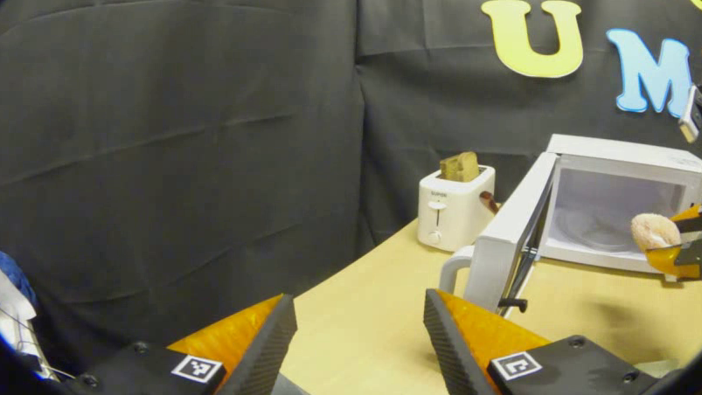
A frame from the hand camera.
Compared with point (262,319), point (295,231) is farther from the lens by 770 mm.
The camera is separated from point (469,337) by 94 mm.
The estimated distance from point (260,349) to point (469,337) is 83 mm.
